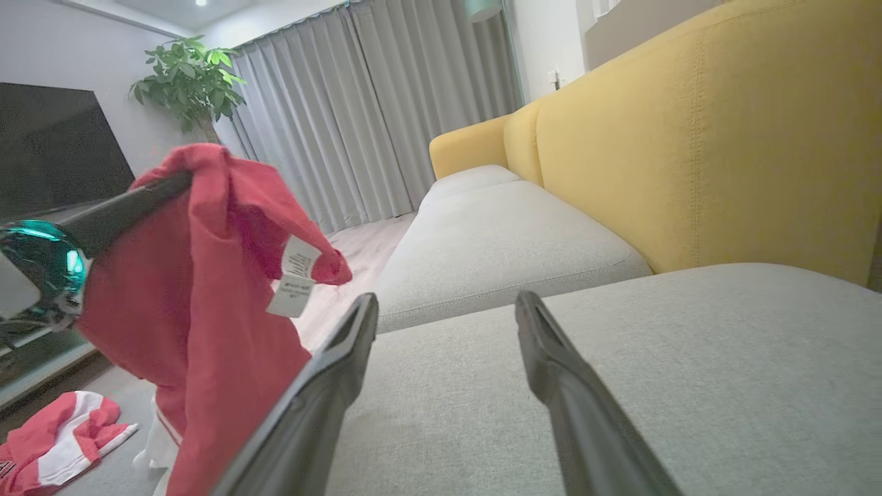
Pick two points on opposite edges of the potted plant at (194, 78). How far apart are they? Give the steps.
Real size ≈ 67.5 cm
Edge pixels: (170, 116), (214, 48)
Apparent size = √((214 - 170)² + (116 - 48)²) = 81 px
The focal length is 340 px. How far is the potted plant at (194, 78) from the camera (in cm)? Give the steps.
Distance from the camera = focal length · real size / apparent size = 340 · 67.5 / 81 = 283.3 cm
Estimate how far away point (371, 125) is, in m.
3.434
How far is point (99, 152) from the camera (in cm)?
207.5
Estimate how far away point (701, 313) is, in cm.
32.4
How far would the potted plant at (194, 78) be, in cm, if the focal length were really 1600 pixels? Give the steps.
Distance from the camera = focal length · real size / apparent size = 1600 · 67.5 / 81 = 1333.3 cm
